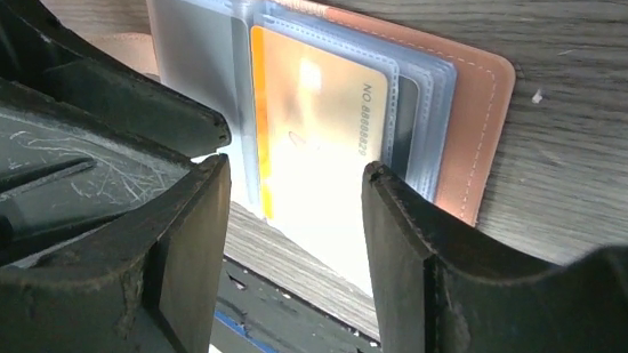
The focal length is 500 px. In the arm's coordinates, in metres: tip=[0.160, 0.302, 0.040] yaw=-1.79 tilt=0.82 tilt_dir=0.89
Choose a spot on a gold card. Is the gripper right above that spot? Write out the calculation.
Gold card: at (322, 94)
Where the gripper would land: (341, 141)
Gap right in the picture ≈ -0.008 m
Gap up in the picture ≈ 0.015 m
Picture right, in the arm's axes = (cos(yaw), sin(yaw)) = (cos(-1.79), sin(-1.79)) = (-0.217, -0.976)
Picture up, in the arm's axes = (-sin(yaw), cos(yaw)) = (0.976, -0.217)
Move = gap right × picture right + gap up × picture up = -0.008 × (-0.217, -0.976) + 0.015 × (0.976, -0.217) = (0.016, 0.005) m
Goal = tip + move = (0.160, 0.302) + (0.016, 0.005) = (0.176, 0.307) m
Distance to move = √(0.016² + 0.005²) = 0.017 m
Lined up (within 0.02 m)? 0.017 < 0.02, so yes
